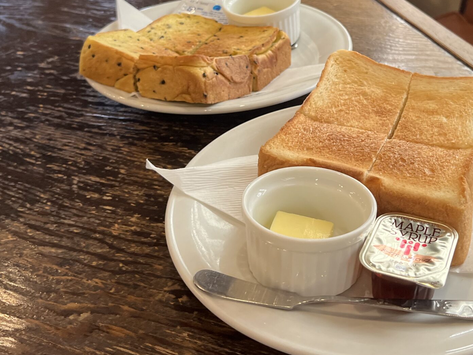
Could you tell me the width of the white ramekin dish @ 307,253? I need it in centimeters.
The real width of the white ramekin dish @ 307,253 is roughly 6.0 centimeters.
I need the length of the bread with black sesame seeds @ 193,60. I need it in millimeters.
The length of the bread with black sesame seeds @ 193,60 is about 143 millimeters.
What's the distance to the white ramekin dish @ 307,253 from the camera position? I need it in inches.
Seen from the camera, the white ramekin dish @ 307,253 lies at a depth of 14.4 inches.
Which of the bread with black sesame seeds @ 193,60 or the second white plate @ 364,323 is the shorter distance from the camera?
Weighing the bread with black sesame seeds @ 193,60 against the second white plate @ 364,323 for camera distance, the nearer is the second white plate.
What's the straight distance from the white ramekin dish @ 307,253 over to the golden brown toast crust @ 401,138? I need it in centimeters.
The Euclidean distance from the white ramekin dish @ 307,253 to the golden brown toast crust @ 401,138 measures 11.8 centimeters.
